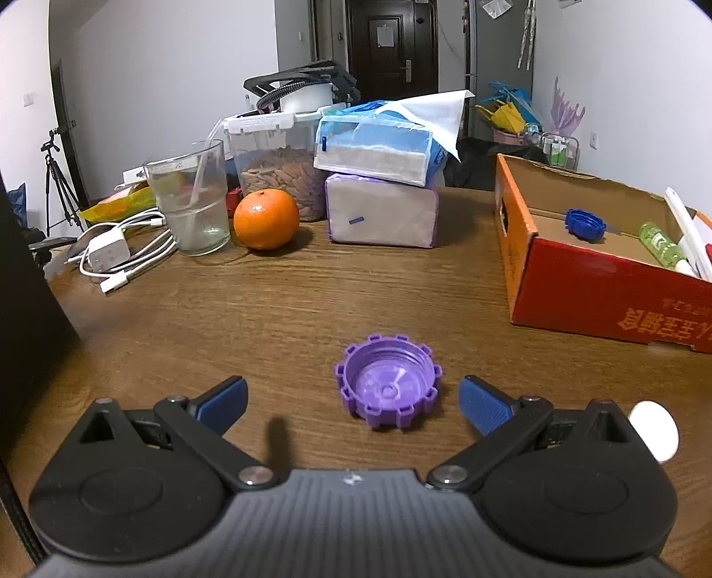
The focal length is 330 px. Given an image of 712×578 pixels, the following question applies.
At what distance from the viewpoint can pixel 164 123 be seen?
229.3cm

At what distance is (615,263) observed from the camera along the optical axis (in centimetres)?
16.0

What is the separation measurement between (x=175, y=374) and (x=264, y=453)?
0.088m

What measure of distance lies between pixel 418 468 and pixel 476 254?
0.692ft

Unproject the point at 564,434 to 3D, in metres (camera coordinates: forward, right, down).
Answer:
(0.079, 0.063, 0.041)

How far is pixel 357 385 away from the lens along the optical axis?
174 mm

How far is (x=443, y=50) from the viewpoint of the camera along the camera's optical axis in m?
3.290

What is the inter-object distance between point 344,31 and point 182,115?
252.5cm

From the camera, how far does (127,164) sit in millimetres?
2572

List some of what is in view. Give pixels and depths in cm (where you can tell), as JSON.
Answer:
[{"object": "green bottle", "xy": [661, 244]}, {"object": "glass", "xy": [191, 200]}, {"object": "purple ridged cap", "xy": [388, 386], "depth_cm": 17.0}, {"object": "blue cap", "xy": [584, 224], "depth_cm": 30.7}]

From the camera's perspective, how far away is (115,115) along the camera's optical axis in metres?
2.254

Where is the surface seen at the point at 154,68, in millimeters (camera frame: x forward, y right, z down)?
(1970, -1730, -1972)

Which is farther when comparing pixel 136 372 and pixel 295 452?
pixel 136 372

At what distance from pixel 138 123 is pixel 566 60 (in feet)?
11.407

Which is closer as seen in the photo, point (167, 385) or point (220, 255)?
point (167, 385)

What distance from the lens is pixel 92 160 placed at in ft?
8.447

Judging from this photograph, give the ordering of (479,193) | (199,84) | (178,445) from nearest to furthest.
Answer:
(178,445)
(479,193)
(199,84)

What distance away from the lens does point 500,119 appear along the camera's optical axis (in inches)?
79.39
